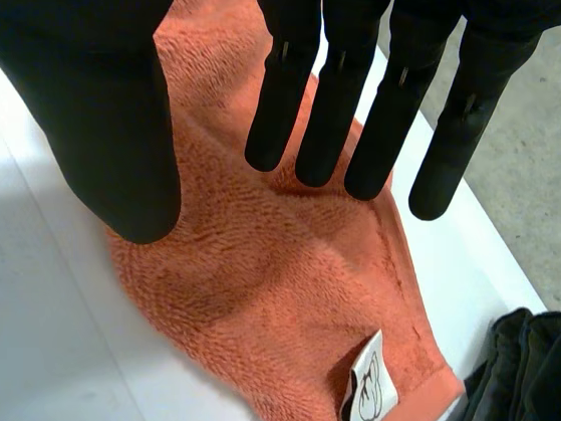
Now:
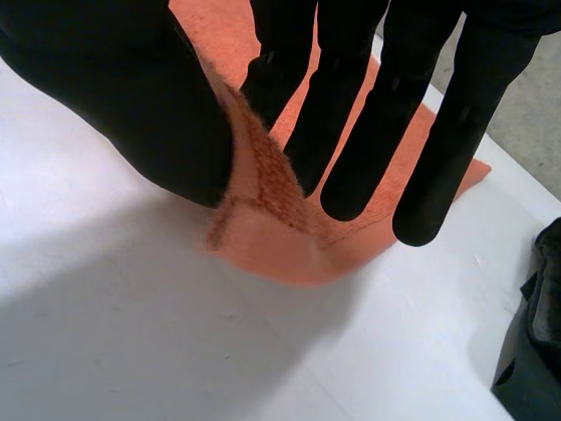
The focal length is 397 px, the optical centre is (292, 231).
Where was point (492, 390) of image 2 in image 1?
out of view
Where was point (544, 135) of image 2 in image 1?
[528, 209]
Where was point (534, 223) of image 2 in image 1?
[496, 301]
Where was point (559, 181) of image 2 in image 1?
[531, 258]
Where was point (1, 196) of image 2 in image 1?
out of view
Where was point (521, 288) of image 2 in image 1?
[465, 381]
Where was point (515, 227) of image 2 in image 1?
[476, 305]
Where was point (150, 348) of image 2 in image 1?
out of view
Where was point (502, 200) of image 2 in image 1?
[470, 271]
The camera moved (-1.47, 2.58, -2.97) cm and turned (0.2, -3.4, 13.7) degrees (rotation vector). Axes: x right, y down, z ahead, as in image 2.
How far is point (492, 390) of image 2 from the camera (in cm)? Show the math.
Same point in image 1: out of view, so can't triangulate
Depth ≈ 18.9 cm
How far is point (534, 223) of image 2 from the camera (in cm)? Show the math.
Same point in image 1: (496, 301)
Lens distortion: small
With the camera's turn undone = (496, 301) rotated by (-0.2, 3.4, -13.7) degrees = (538, 250)
Disparity in y = 250 − 223 = 27 px
Pixels from centre = 250 − 231 = 19 px
Depth = (focal length × move down − pixels from centre × move ahead) ÷ disparity = (397 × 2.58 − 19 × (-2.97)) ÷ 27 = (1024.26 − (-56.43)) ÷ 27 = 1080.69 ÷ 27 = 40.0 cm
